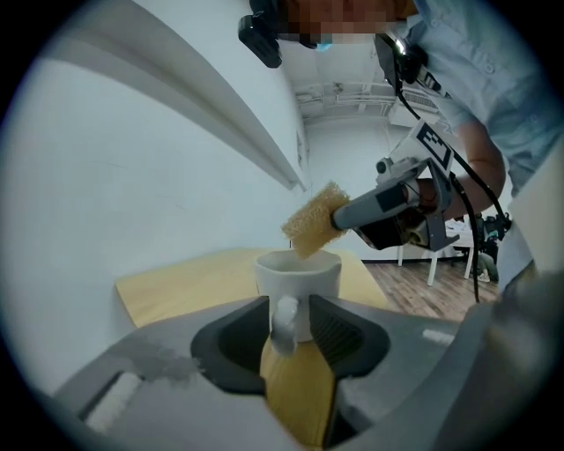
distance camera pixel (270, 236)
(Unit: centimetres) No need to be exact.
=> Maybe 121 centimetres.
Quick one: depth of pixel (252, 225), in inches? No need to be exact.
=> The camera is 36 inches from pixel (252, 225).
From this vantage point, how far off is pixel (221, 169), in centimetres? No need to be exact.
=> Depth: 60 centimetres.
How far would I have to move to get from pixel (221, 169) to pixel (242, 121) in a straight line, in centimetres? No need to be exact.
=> Just about 32 centimetres.
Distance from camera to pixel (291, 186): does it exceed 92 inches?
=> no
